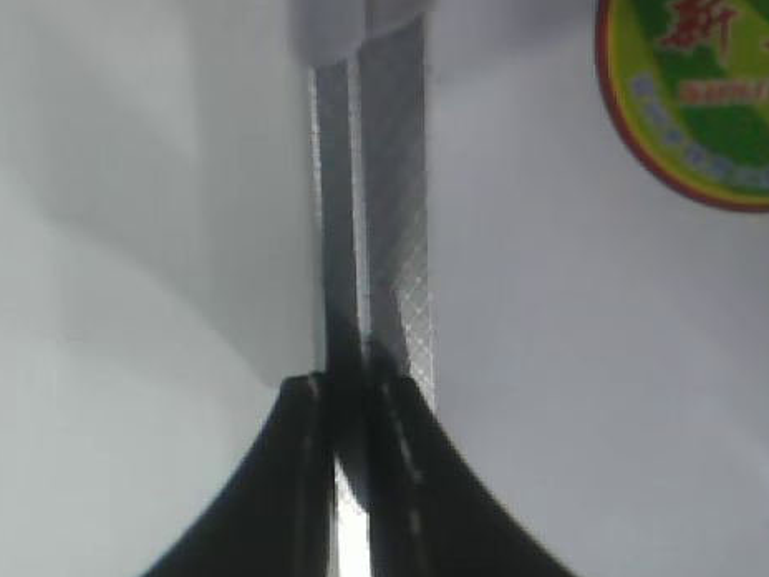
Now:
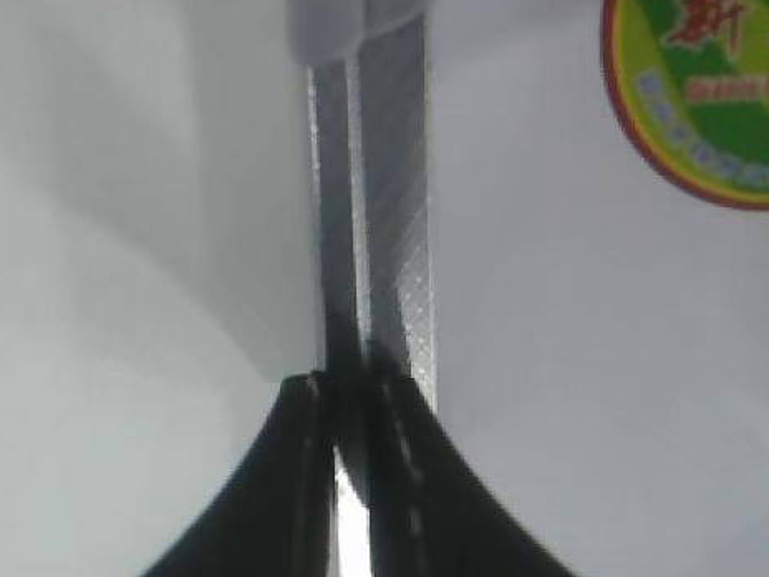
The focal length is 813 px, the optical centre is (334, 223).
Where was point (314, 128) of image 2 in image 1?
[313, 131]
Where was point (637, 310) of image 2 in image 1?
[633, 313]
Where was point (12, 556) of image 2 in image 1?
[3, 569]
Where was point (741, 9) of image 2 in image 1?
[731, 13]
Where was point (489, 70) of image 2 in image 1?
[486, 73]
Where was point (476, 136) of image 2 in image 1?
[474, 138]
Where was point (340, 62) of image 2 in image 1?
[342, 62]
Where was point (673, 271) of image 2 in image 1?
[668, 273]
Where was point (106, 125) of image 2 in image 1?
[106, 127]
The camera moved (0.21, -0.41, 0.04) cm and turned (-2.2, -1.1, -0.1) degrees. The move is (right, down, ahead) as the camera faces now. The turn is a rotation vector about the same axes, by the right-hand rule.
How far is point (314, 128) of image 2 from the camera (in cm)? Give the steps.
Same point in image 1: (313, 131)
Lens distortion: small
Without the rotation = (313, 131) rotated by (2.2, 1.1, 0.1) degrees = (329, 99)
Shift in y = 99 - 128 = -29 px
Pixels from centre = 99 - 223 = -124 px
Depth = (focal length * move down - pixels from centre * move ahead) / shift = (813 * (-0.41) - (-124) * 0.04) / (-29) = (-333.33 - (-4.96)) / (-29) = -328.37 / (-29) = 11.3 cm
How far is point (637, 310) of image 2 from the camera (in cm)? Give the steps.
Same point in image 1: (633, 313)
Lens distortion: small
Without the rotation = (633, 313) rotated by (2.2, 1.1, 0.1) degrees = (650, 283)
Shift in y = 283 - 310 = -27 px
Pixels from centre = 283 - 223 = 60 px
Depth = (focal length * move down - pixels from centre * move ahead) / shift = (813 * (-0.41) - 60 * 0.04) / (-27) = (-333.33 - 2.4) / (-27) = -335.73 / (-27) = 12.4 cm
